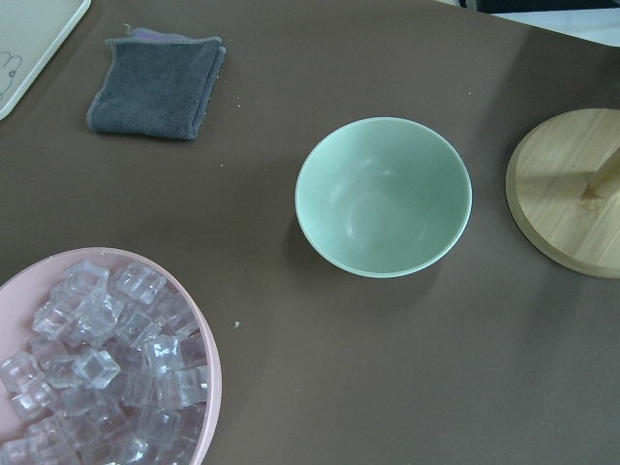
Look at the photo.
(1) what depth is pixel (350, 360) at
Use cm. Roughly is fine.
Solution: I'd estimate 36 centimeters.
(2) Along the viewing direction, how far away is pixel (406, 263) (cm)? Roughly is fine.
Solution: Depth: 34 centimeters.
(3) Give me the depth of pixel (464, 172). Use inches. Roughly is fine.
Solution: Estimated at 13 inches.
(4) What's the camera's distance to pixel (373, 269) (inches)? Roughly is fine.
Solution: Maybe 14 inches.
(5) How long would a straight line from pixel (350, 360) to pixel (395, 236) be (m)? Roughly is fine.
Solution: Approximately 0.11 meters.
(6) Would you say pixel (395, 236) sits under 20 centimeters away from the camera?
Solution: No
